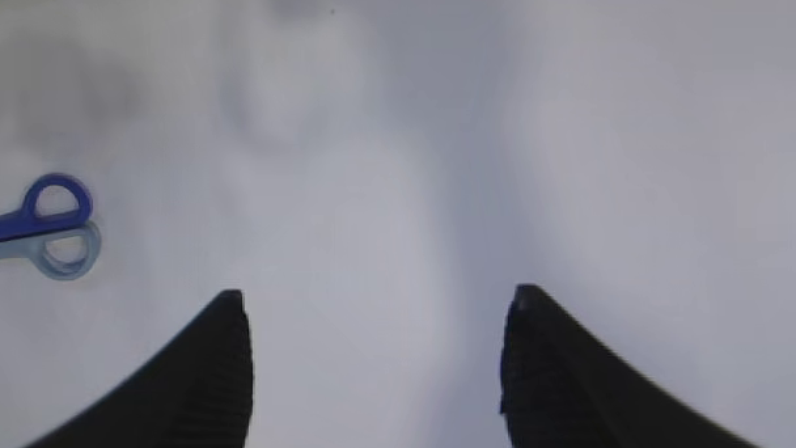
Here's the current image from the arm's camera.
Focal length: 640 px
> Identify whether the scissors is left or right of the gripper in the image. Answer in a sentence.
That's left.
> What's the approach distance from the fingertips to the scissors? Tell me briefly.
Roughly 18.6 centimetres ahead of the tips.
